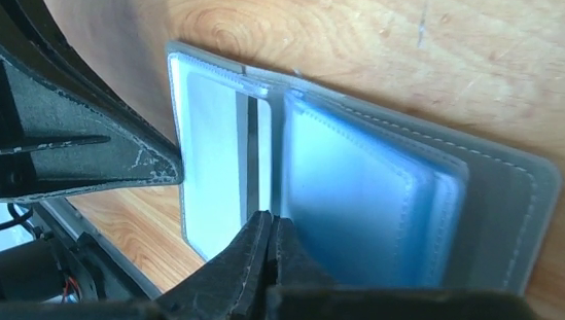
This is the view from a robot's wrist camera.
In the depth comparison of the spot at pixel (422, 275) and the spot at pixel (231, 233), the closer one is the spot at pixel (422, 275).
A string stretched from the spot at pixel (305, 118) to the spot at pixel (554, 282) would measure 76 mm.
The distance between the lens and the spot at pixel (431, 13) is 104 mm.
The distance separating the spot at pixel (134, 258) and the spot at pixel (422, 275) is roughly 251 mm.
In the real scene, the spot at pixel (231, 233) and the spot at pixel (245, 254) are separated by 77 mm, point to point.
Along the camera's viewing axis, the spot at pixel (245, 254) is 106 mm out.
